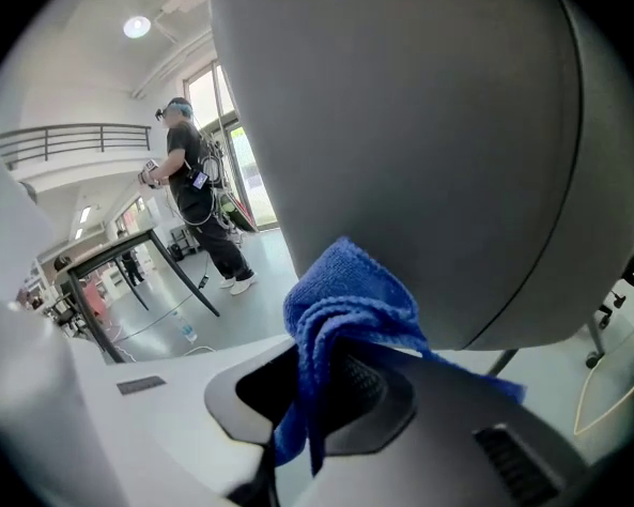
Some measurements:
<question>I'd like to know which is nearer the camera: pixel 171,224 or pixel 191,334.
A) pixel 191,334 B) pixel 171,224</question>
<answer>A)</answer>
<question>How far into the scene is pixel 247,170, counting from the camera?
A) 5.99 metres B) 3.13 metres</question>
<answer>B)</answer>
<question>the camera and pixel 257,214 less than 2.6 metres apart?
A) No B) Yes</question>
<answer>A)</answer>
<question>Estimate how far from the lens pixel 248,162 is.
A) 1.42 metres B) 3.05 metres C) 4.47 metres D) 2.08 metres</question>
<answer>B)</answer>
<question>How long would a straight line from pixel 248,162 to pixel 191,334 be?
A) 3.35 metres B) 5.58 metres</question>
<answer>A)</answer>
